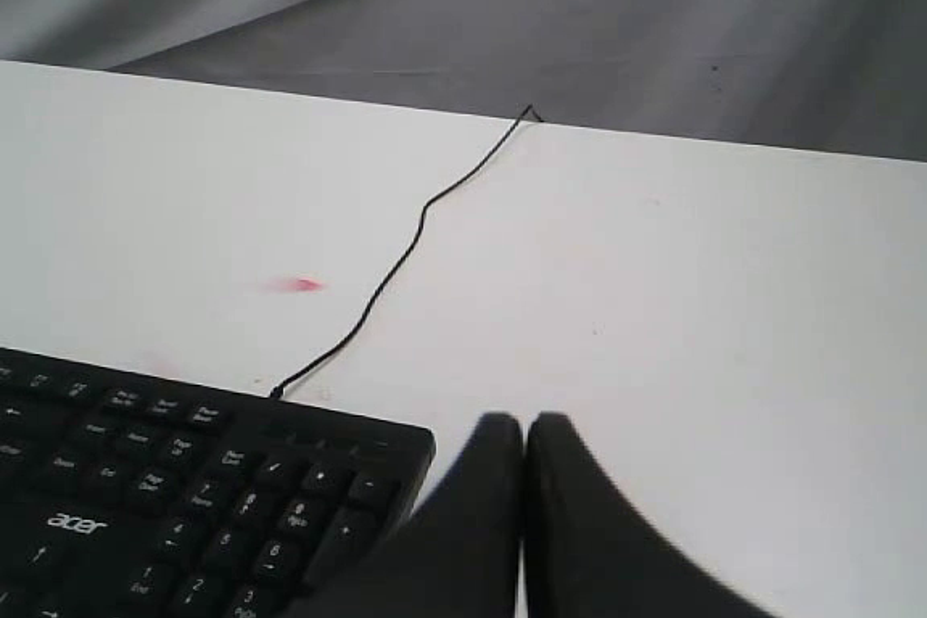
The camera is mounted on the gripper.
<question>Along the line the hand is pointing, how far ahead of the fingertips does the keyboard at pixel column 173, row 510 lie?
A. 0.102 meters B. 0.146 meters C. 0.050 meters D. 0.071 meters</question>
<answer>B</answer>
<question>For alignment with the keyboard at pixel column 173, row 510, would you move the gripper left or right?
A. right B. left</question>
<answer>B</answer>
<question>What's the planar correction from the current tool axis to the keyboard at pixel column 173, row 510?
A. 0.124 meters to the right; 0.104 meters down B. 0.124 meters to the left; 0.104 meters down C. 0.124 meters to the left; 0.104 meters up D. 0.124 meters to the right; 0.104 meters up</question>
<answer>B</answer>
